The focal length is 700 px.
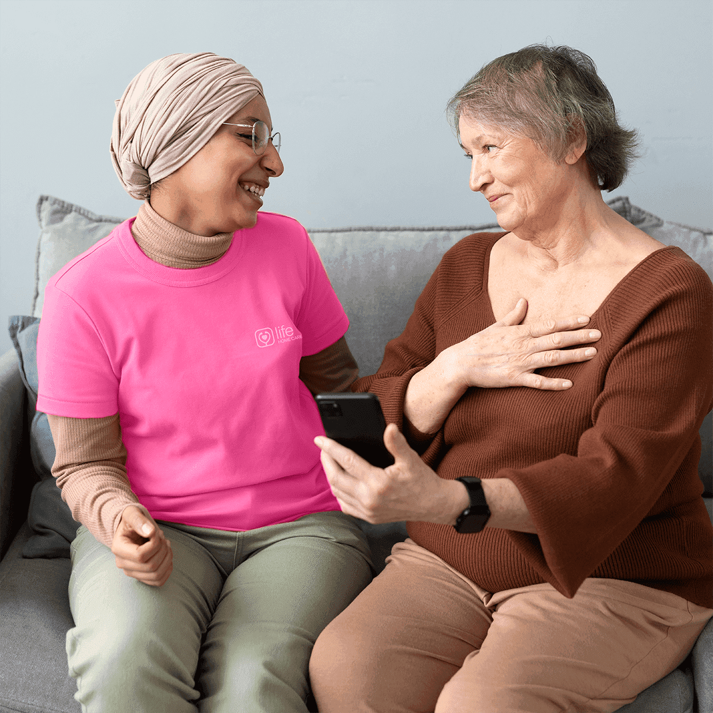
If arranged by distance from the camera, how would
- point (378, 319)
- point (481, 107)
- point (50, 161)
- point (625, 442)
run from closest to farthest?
point (625, 442), point (481, 107), point (378, 319), point (50, 161)

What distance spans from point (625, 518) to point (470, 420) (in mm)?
327

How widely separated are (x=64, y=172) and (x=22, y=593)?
120 cm

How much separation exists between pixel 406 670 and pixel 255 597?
0.28m

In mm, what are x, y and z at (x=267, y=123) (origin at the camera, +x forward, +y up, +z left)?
(1278, 427, 162)

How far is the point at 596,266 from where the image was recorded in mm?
1214

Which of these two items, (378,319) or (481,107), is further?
(378,319)

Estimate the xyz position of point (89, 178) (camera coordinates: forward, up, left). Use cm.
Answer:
(201, 51, 77)

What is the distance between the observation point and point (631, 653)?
110 cm

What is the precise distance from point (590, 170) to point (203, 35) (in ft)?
3.77

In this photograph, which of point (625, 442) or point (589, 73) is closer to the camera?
point (625, 442)

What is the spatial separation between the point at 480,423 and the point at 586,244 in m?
0.37

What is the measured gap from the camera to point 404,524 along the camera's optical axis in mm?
1674

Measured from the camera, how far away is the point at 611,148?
1.24m

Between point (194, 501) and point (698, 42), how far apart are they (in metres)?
1.67

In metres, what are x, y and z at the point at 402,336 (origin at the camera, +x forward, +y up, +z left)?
(1.49, 0.04, -0.10)

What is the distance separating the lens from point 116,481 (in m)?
1.22

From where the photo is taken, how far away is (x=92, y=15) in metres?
1.87

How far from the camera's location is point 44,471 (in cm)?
155

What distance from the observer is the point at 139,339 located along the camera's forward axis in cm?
124

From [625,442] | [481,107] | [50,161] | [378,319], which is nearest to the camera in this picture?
[625,442]

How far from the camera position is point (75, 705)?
115cm
